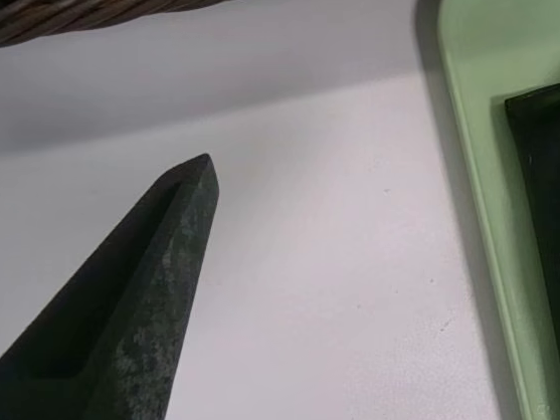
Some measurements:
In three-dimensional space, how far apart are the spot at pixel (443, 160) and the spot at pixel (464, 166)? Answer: Roughly 0.4 in
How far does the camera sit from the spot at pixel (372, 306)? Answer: Roughly 10.4 in
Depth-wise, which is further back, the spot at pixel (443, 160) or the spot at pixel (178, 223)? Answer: The spot at pixel (443, 160)
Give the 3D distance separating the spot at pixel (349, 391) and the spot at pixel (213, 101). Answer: Roughly 5.1 in
